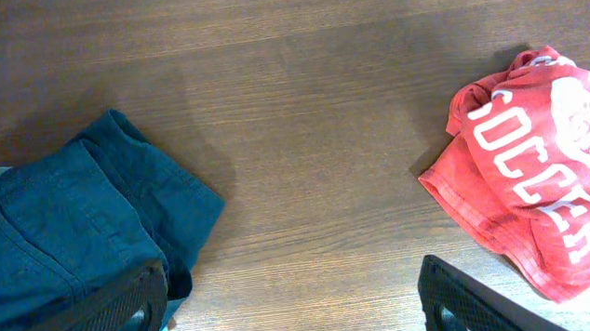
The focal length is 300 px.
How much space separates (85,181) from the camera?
0.29 meters

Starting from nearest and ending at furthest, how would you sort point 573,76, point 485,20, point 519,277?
point 573,76 < point 519,277 < point 485,20

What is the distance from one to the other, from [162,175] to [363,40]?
291 millimetres

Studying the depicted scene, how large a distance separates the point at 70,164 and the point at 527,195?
451 millimetres

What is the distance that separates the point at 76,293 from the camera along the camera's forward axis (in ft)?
1.03

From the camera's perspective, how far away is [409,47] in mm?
378

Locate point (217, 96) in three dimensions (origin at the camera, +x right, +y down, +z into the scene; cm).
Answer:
(-9.8, -8.8, 38.1)

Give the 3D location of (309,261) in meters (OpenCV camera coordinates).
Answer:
(0.017, 0.114, 0.357)

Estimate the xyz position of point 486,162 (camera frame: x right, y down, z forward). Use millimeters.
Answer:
(202, -4, 316)

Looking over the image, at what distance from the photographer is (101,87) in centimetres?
38.8

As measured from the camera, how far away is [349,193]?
36.3 centimetres

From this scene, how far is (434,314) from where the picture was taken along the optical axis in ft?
0.28

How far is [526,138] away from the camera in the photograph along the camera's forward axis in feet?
0.98

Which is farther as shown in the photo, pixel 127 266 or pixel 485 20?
pixel 485 20

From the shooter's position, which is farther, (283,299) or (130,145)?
(283,299)

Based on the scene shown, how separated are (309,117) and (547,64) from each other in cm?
25.9

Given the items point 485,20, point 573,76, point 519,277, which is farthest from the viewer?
point 485,20

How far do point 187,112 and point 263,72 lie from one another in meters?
0.11

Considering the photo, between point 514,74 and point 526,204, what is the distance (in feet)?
0.46

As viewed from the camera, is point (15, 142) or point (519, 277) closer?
point (519, 277)

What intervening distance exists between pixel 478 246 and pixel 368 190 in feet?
0.47

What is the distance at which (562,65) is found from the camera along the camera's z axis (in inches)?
12.00

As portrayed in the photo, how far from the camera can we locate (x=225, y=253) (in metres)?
0.36
